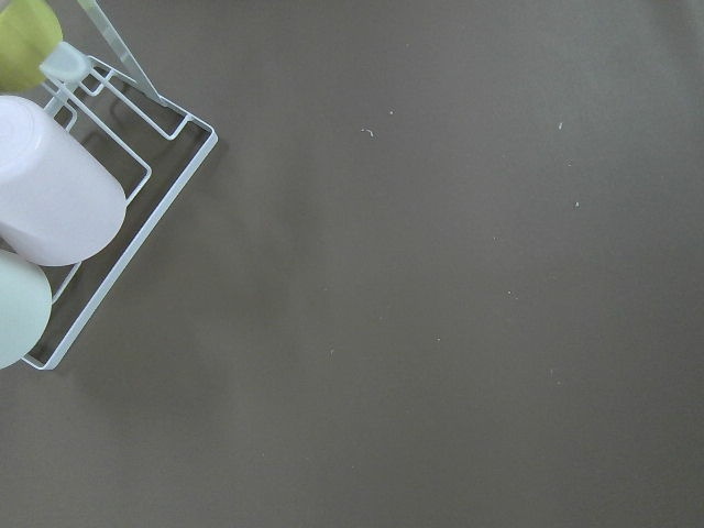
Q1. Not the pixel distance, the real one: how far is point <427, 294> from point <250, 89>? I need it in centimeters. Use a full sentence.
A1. The distance from point <427, 294> to point <250, 89> is 22.8 cm.

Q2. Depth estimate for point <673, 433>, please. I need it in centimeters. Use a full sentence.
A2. The z-distance from the camera to point <673, 433> is 39.2 cm.

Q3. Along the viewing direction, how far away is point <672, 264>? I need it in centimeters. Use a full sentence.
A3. The z-distance from the camera to point <672, 264> is 41.7 cm.

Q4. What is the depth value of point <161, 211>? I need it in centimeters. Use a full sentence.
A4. Relative to the camera, point <161, 211> sits at a depth of 40.8 cm.

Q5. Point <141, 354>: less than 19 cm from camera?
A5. no

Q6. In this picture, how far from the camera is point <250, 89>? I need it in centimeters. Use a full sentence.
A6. Measured from the camera, point <250, 89> is 43.6 cm away.

